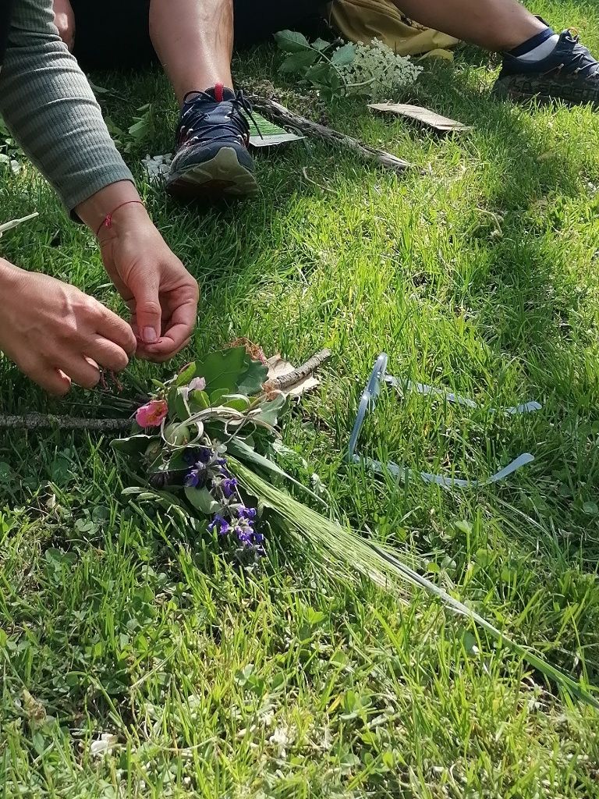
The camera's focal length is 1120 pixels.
The wooden stick at (x=327, y=134) closer than the blue sneaker at (x=212, y=147)? (Y/N)
N
what is distance between the red string bracelet at (x=110, y=214) and the blue sneaker at (x=212, y=147)
Use centimeters. Roughly is fine.
25 centimetres
Let me know the depth of the red string bracelet at (x=110, y=214). Use centimeters. Roughly is fine.
107 centimetres
For this image, determine the depth of the spot at pixel (x=533, y=102). Use centimeters. Roughly is fine.
170 centimetres
